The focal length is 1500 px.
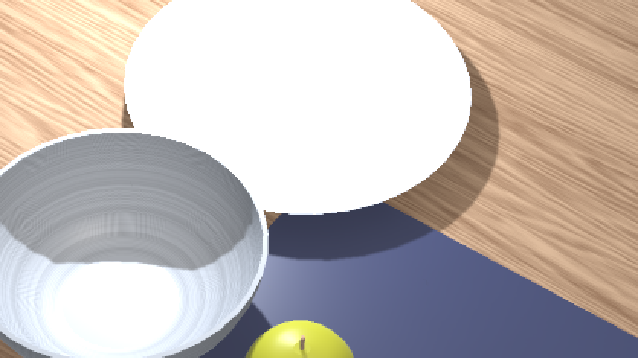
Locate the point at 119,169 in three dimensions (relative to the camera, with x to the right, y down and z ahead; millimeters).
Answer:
(-120, -5, 912)

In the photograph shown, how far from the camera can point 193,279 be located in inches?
35.34

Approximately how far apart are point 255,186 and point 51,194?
0.125 m

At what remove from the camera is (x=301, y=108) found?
998mm

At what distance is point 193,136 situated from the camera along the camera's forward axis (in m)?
0.970

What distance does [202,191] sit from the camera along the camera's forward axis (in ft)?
2.966

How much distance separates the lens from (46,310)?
2.880 feet

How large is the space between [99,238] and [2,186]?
0.233ft

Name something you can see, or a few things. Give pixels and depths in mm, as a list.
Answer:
- plate (304,86): 1012 mm
- bowl (113,253): 909 mm

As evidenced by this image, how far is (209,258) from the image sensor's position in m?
0.899

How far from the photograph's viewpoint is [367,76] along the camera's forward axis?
1021 millimetres

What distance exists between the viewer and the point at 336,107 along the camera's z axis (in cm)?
100.0

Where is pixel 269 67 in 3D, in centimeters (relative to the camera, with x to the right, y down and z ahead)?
(-3.3, -7.5, 102.1)
